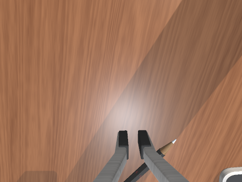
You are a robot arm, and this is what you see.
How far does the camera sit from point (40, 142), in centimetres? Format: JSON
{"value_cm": 13.8}

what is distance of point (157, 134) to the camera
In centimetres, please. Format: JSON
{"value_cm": 13.1}

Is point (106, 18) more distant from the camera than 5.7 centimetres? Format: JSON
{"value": true}

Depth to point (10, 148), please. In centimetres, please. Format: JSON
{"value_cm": 14.1}

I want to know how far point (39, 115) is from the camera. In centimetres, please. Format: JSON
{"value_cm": 12.9}

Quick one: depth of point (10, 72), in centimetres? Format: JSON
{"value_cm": 11.8}

